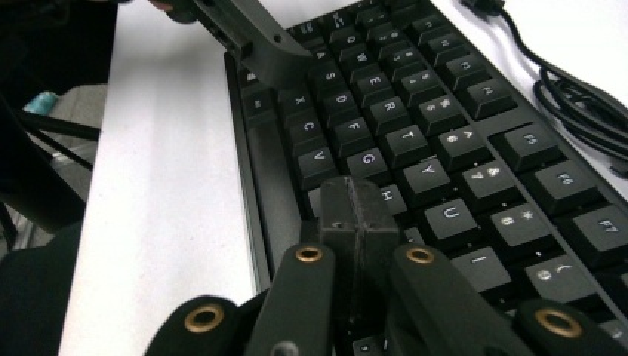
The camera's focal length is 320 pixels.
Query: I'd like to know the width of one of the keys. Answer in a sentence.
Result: The width of one of the keys is 1.6 cm.
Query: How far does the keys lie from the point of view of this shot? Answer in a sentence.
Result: The range from the camera to the keys is 13.3 cm.
